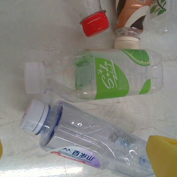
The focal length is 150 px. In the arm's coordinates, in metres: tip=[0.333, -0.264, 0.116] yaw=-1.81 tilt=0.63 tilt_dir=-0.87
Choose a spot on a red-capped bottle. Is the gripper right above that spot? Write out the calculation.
Red-capped bottle: at (95, 24)
Where the gripper would land: (54, 128)
Offset right in the image: about 0.046 m
Offset up in the image: about 0.109 m
Image right, in the arm's axes = (cos(yaw), sin(yaw)) = (cos(-1.81), sin(-1.81)) = (-0.237, -0.972)
Image up, in the arm's axes = (-sin(yaw), cos(yaw)) = (0.972, -0.237)
Move = offset right * image right + offset up * image up = 0.046 * (-0.237, -0.972) + 0.109 * (0.972, -0.237) = (0.095, -0.071) m
New position = tip + move = (0.333, -0.264) + (0.095, -0.071) = (0.428, -0.335) m
Distance to move = sqrt(0.095^2 + (-0.071)^2) = 0.119 m
Lined up (within 0.02 m)? 0.119 >= 0.02, so no
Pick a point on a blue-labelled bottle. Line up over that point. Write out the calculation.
Blue-labelled bottle: at (82, 144)
Where the gripper would land: (54, 128)
Offset right in the image: about 0.027 m
Offset up in the image: about -0.017 m
Image right, in the arm's axes = (cos(yaw), sin(yaw)) = (cos(-1.81), sin(-1.81)) = (-0.237, -0.972)
Image up, in the arm's axes = (-sin(yaw), cos(yaw)) = (0.972, -0.237)
Move = offset right * image right + offset up * image up = 0.027 * (-0.237, -0.972) + (-0.017) * (0.972, -0.237) = (-0.023, -0.022) m
New position = tip + move = (0.333, -0.264) + (-0.023, -0.022) = (0.310, -0.286) m
Distance to move = sqrt((-0.023)^2 + (-0.022)^2) = 0.032 m
Lined up before the move (within 0.02 m)? 0.032 >= 0.02, so no
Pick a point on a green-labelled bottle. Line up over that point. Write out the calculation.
Green-labelled bottle: at (111, 75)
Where the gripper would land: (54, 128)
Offset right in the image: about 0.056 m
Offset up in the image: about 0.051 m
Image right, in the arm's axes = (cos(yaw), sin(yaw)) = (cos(-1.81), sin(-1.81)) = (-0.237, -0.972)
Image up, in the arm's axes = (-sin(yaw), cos(yaw)) = (0.972, -0.237)
Move = offset right * image right + offset up * image up = 0.056 * (-0.237, -0.972) + 0.051 * (0.972, -0.237) = (0.036, -0.067) m
New position = tip + move = (0.333, -0.264) + (0.036, -0.067) = (0.369, -0.331) m
Distance to move = sqrt(0.036^2 + (-0.067)^2) = 0.076 m
Lined up before the move (within 0.02 m)? 0.076 >= 0.02, so no
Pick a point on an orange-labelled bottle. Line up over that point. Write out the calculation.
Orange-labelled bottle: at (132, 15)
Where the gripper would land: (54, 128)
Offset right in the image: about 0.103 m
Offset up in the image: about 0.133 m
Image right, in the arm's axes = (cos(yaw), sin(yaw)) = (cos(-1.81), sin(-1.81)) = (-0.237, -0.972)
Image up, in the arm's axes = (-sin(yaw), cos(yaw)) = (0.972, -0.237)
Move = offset right * image right + offset up * image up = 0.103 * (-0.237, -0.972) + 0.133 * (0.972, -0.237) = (0.105, -0.132) m
New position = tip + move = (0.333, -0.264) + (0.105, -0.132) = (0.438, -0.396) m
Distance to move = sqrt(0.105^2 + (-0.132)^2) = 0.169 m
Lined up before the move (within 0.02 m)? 0.169 >= 0.02, so no
